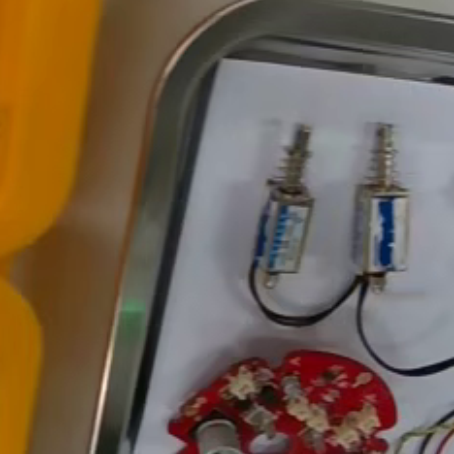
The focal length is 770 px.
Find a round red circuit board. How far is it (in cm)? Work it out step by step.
Pixel: (301, 416)
Endpoints: (180, 448), (394, 410)
Apparent size = √((394 - 180)² + (448 - 410)²) = 217 px
Physical size ≈ 8.9 cm
Depth = focal length × physical size / apparent size = 770 × 8.9 / 217 = 31.6 cm
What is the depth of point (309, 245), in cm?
28.6
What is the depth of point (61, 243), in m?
0.270
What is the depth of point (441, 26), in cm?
22.7
